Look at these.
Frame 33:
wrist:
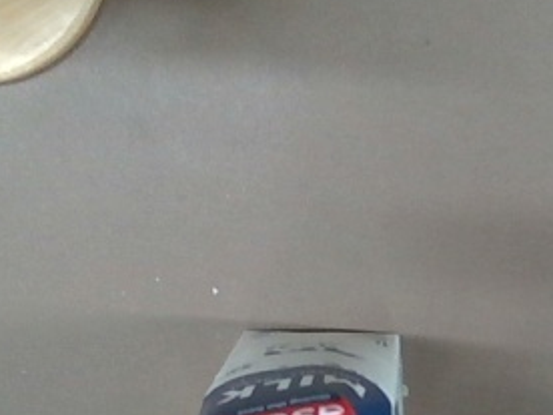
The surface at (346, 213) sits 36.2 centimeters from the camera.
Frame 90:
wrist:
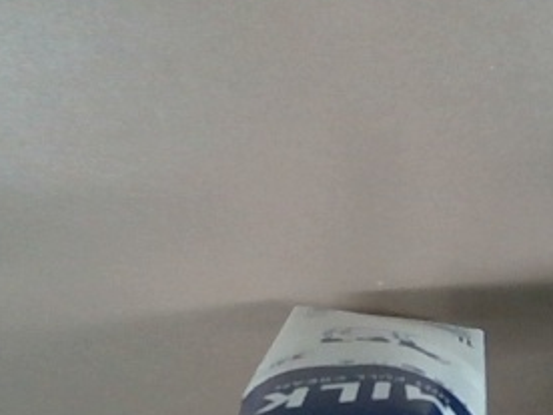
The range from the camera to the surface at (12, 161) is 34.9 centimeters.
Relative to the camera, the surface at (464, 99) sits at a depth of 31.9 centimeters.
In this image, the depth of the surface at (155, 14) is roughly 33.2 centimeters.
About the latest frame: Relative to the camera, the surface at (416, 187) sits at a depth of 32.7 centimeters.
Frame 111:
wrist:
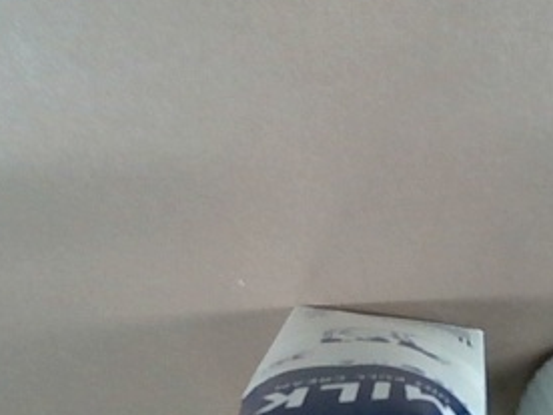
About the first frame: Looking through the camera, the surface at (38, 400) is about 38.6 centimeters away.
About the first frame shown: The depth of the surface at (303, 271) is 36.6 centimeters.
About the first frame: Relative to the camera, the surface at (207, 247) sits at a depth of 37.1 centimeters.
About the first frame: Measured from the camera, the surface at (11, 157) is 37.8 centimeters away.
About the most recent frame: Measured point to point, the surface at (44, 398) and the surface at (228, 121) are 13.7 centimeters apart.
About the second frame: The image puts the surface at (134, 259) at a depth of 34.7 centimeters.
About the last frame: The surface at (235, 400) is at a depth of 31.1 centimeters.
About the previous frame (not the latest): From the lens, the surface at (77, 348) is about 35.7 centimeters away.
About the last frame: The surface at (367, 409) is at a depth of 16.5 centimeters.
